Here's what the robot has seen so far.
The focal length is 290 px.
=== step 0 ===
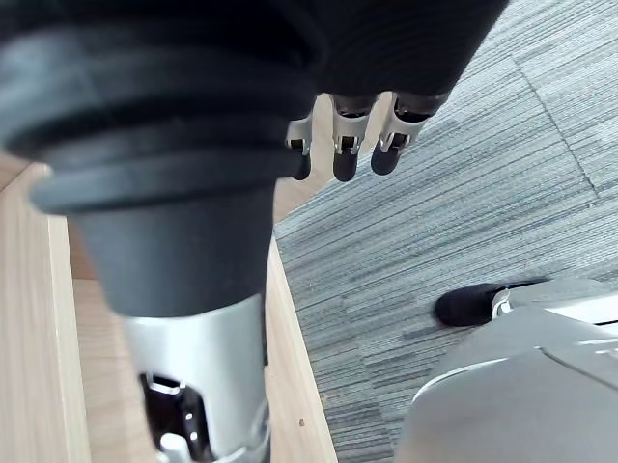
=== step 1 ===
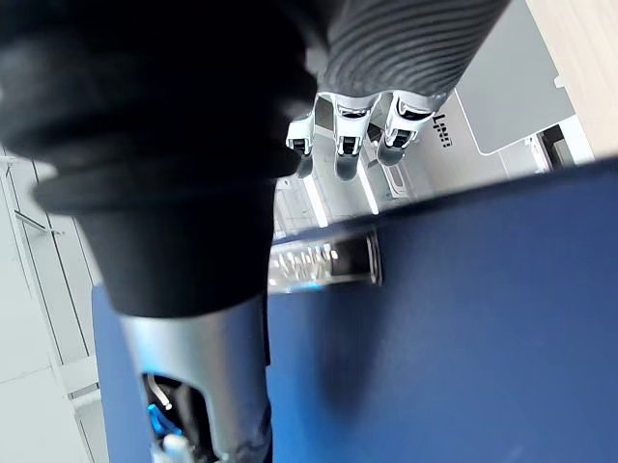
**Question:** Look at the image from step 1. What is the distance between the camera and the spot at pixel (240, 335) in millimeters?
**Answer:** ~66 millimeters

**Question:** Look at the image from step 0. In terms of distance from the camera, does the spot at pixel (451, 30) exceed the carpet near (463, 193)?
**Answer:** nope

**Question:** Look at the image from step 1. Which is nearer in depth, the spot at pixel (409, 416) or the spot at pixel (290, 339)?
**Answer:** the spot at pixel (409, 416)

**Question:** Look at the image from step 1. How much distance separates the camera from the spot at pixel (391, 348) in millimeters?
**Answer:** ~62 millimeters

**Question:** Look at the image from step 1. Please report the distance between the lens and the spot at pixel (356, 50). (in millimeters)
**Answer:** ~78 millimeters

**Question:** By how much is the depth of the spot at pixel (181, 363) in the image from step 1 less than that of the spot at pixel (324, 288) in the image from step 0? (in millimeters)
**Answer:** 600 millimeters

